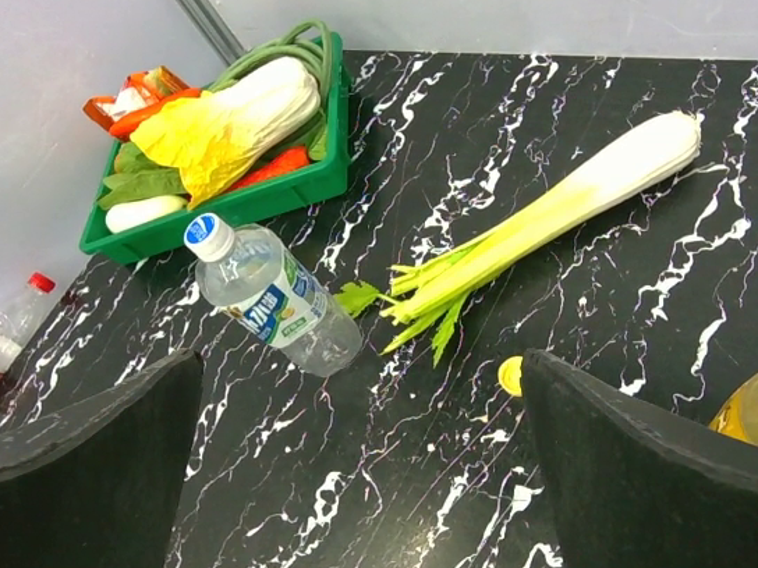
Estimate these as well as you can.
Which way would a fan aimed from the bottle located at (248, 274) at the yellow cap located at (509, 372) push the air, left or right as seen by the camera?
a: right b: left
a
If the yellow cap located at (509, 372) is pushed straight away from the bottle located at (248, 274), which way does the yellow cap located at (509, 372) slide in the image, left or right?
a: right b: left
a
